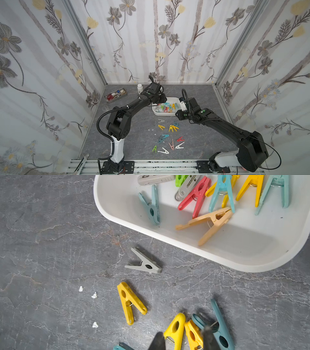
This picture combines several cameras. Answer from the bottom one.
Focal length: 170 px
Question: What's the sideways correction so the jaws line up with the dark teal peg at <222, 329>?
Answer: right: 47 mm

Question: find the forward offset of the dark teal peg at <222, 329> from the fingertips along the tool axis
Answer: 74 mm

